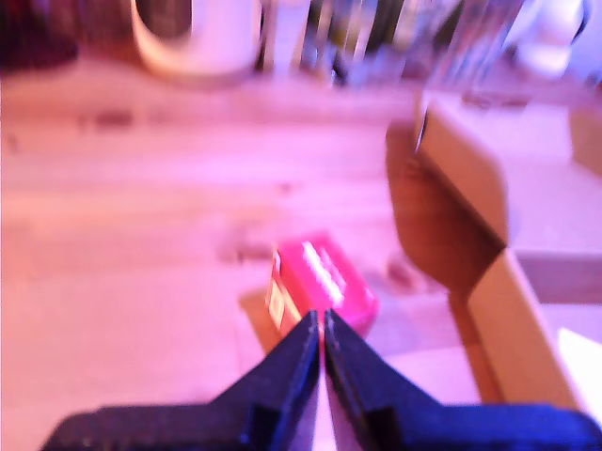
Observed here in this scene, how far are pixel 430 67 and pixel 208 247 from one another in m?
0.424

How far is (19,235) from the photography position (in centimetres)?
33.2

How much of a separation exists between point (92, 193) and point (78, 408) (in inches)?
7.52

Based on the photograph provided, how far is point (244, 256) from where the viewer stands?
1.151 feet

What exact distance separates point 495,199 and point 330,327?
25.0cm

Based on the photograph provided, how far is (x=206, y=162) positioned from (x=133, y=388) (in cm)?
23.3

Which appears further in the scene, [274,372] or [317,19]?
[317,19]

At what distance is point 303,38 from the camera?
0.541 meters

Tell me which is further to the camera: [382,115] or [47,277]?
[382,115]

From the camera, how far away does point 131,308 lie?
304 mm

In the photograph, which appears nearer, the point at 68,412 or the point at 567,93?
the point at 68,412

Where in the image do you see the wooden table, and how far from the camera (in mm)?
(141, 244), 344 mm

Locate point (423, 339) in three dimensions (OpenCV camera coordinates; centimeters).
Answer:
(9.1, 8.4, 32.2)

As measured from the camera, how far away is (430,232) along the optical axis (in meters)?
0.404

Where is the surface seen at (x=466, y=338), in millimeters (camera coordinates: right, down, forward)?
(125, 84, 328)

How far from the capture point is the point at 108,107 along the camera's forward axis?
0.466 metres

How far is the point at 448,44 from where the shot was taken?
56.7 centimetres

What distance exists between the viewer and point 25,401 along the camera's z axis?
251 millimetres
